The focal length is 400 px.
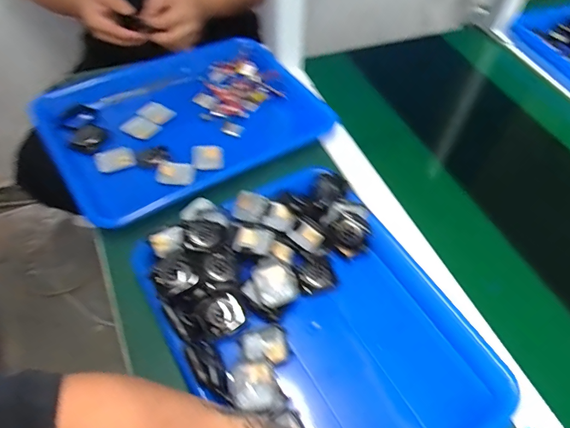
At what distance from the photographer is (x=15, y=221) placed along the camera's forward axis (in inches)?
53.11

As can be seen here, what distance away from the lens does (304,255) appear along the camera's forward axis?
0.423m

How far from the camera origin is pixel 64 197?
99.5 cm

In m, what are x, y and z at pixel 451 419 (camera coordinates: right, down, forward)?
(0.146, 0.181, 0.330)

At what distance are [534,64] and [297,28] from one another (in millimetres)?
427

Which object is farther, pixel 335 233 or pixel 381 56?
pixel 381 56

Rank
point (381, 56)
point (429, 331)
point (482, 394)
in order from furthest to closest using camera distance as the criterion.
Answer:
point (381, 56)
point (429, 331)
point (482, 394)

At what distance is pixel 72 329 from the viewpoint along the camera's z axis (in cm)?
94.6

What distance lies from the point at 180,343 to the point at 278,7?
0.453 m

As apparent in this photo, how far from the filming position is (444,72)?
0.760 metres

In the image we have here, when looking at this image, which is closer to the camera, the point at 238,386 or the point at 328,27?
the point at 238,386

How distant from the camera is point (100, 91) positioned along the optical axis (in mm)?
579

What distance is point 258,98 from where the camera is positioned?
0.598 m

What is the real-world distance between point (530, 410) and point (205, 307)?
12.64 inches

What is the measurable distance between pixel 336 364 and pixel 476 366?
13.2cm

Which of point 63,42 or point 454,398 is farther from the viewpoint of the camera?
point 63,42

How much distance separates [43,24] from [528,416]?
1.125 metres

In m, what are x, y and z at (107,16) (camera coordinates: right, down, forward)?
(-0.298, -0.333, 0.734)

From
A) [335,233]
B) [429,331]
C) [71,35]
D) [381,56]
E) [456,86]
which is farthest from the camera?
[71,35]

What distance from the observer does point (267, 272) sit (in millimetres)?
402

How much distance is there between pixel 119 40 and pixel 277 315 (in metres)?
0.588

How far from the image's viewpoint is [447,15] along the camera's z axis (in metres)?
1.359

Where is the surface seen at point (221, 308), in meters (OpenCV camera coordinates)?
(-0.060, 0.090, 0.381)
